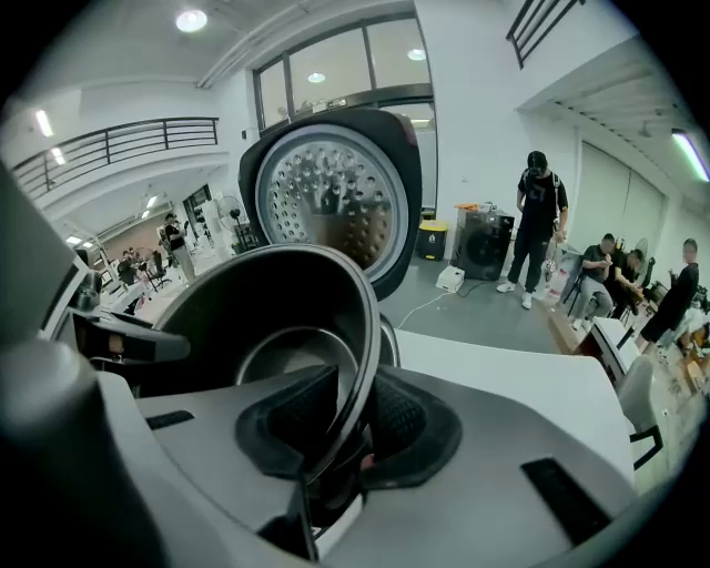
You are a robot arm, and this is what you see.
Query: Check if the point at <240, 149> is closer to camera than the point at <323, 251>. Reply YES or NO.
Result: NO.
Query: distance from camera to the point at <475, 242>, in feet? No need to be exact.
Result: 5
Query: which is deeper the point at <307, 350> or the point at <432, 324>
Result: point at <432, 324>
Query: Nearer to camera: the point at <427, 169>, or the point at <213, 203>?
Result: point at <427, 169>
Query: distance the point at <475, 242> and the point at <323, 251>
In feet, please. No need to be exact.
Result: 7
